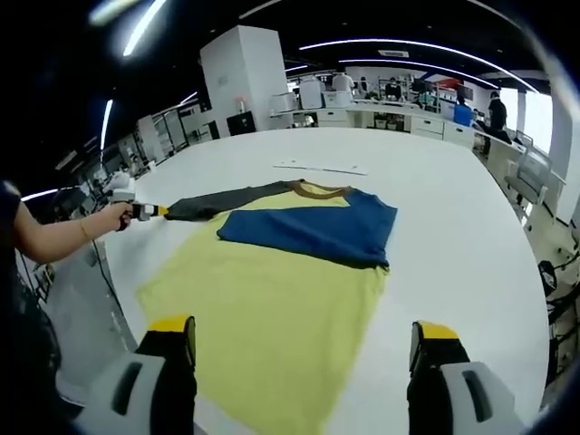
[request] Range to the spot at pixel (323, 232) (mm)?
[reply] 302
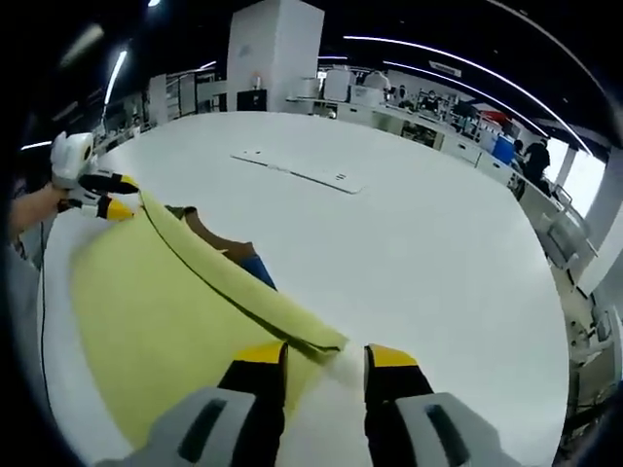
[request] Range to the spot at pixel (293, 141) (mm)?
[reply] 475
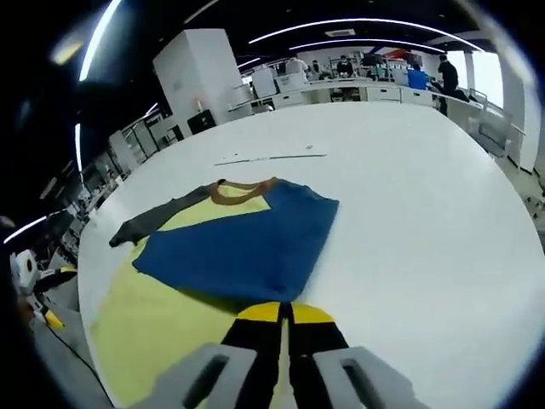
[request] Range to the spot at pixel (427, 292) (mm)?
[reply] 108
